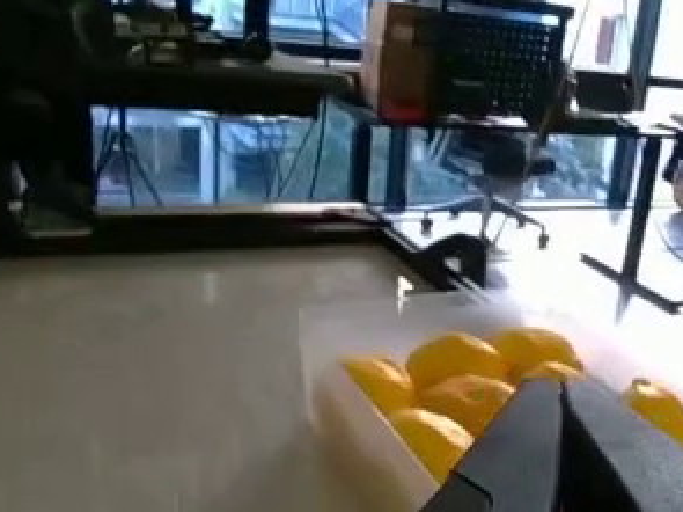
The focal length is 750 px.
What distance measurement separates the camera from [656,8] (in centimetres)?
437.2

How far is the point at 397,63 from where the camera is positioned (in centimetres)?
251.0

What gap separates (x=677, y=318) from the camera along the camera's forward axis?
307.3cm

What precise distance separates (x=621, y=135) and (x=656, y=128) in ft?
0.65

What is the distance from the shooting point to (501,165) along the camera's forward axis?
3.60 meters

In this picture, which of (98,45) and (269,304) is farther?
(269,304)

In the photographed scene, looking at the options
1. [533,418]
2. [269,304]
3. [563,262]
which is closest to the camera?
[533,418]

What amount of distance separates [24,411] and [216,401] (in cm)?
10.4

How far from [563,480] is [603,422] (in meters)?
0.01

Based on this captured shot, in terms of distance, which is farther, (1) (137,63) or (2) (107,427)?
(1) (137,63)

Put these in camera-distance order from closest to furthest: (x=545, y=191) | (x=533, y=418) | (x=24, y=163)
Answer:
(x=533, y=418)
(x=24, y=163)
(x=545, y=191)

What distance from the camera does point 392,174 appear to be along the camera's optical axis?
3977 mm

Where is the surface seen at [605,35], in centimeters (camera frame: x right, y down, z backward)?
(159.1, -133.8, -435.1)

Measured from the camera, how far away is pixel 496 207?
4.04m

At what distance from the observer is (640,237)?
344.7cm

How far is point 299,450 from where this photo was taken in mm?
434

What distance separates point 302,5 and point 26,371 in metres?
3.38

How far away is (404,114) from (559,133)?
0.62m

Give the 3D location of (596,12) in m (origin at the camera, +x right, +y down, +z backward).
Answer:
(1.509, -1.452, -4.289)

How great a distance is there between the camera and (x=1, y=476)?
40.8cm

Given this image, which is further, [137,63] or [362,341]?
[137,63]

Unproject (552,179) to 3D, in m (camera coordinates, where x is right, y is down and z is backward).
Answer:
(1.267, -0.463, -4.373)

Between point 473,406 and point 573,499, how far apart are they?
12.40 inches
